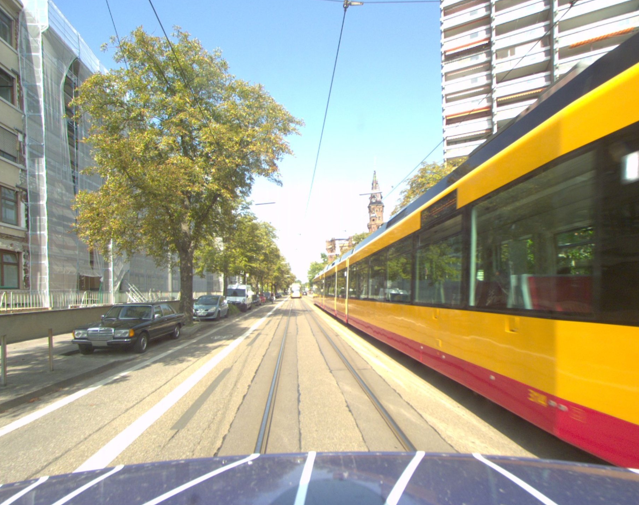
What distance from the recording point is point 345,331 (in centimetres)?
1296

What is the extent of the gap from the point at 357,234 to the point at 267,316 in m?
30.4

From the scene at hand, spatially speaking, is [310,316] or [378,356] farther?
[310,316]

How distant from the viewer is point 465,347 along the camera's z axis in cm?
375

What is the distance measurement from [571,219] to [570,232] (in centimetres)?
20

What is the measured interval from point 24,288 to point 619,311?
2927 cm

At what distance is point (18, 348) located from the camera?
9.68 metres

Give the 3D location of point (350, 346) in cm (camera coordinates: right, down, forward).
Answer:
(92, 282, 934)

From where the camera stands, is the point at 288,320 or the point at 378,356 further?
the point at 288,320

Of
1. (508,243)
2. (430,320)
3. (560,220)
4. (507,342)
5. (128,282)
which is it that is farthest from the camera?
(128,282)

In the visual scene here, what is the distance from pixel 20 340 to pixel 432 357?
13.1m

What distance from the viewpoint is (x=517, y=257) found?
21.6 ft

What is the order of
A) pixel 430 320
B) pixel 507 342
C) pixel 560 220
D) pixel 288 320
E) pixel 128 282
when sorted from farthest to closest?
pixel 128 282 > pixel 288 320 > pixel 560 220 > pixel 430 320 > pixel 507 342

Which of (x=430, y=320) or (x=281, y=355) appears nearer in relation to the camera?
(x=430, y=320)

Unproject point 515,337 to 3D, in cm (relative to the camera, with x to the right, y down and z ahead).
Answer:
(181, 79, 292)

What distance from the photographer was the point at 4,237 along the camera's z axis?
20189 mm

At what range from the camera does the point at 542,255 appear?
110 inches

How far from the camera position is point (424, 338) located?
497 cm

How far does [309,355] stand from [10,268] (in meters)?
24.8

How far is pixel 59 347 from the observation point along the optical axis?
997 cm

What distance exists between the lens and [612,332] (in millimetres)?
2191

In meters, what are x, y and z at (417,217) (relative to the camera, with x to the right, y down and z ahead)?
(1.69, -0.57, 5.71)

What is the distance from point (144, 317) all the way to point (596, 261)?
12575mm
